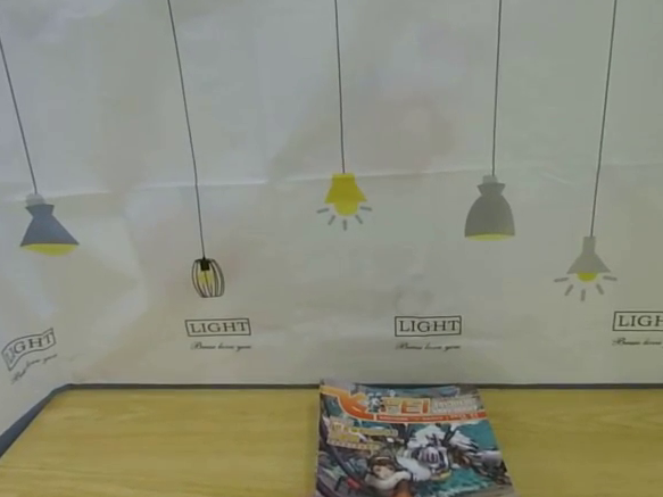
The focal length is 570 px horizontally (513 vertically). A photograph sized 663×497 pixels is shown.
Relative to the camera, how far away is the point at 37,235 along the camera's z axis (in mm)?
742

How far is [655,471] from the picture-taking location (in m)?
0.66

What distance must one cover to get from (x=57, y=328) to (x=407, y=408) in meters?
0.50

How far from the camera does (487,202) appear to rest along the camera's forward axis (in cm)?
73.0

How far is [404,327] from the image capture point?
791mm

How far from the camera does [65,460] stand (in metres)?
0.71

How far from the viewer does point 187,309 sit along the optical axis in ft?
2.61

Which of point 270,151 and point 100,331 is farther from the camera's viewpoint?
point 100,331

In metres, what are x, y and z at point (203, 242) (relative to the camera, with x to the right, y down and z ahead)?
(-0.170, -0.009, 0.752)

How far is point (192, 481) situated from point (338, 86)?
544mm

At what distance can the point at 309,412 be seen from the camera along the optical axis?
78.3 centimetres

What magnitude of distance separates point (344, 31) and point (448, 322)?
440mm

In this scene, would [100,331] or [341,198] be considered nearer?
[341,198]

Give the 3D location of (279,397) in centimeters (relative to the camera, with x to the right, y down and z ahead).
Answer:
(-7.4, 23.3, 81.4)

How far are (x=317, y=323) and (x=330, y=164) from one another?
0.25 m

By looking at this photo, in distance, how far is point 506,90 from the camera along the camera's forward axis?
0.68 m

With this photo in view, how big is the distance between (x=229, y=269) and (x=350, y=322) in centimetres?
18.2

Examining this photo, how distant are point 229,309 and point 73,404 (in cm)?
28.1

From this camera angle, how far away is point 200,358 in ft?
2.71

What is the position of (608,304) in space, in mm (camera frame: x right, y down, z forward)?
(369, 82, 771)
